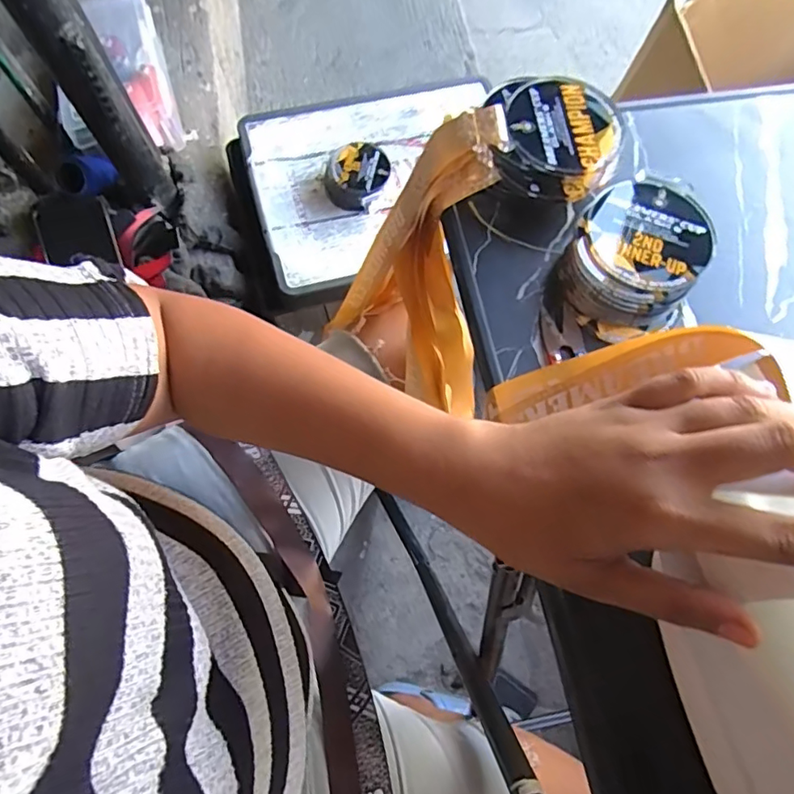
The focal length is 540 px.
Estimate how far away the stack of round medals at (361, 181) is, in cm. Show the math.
Opposite edges: (357, 142), (357, 212)
True size ≈ 9.1 cm
Size in pixels = 212 − 142 = 70 px
Distance from the camera = focal length × true size / size in pixels = 540 × 9.1 / 70 = 70.2 cm
